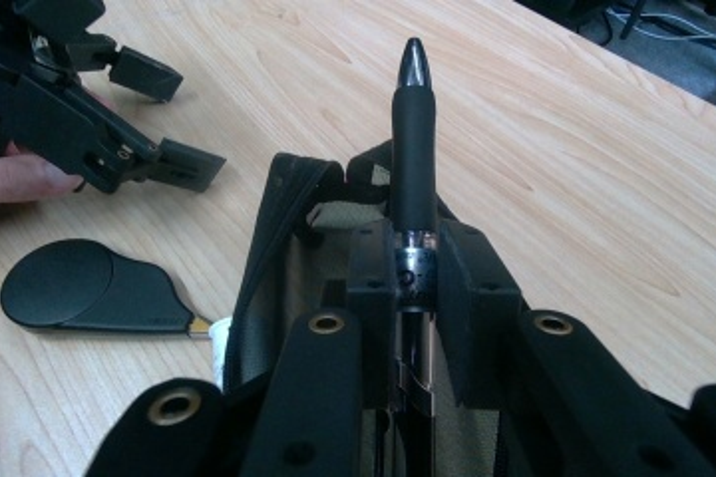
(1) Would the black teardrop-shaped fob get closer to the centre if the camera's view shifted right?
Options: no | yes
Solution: no
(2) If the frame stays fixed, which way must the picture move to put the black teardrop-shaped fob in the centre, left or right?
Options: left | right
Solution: right
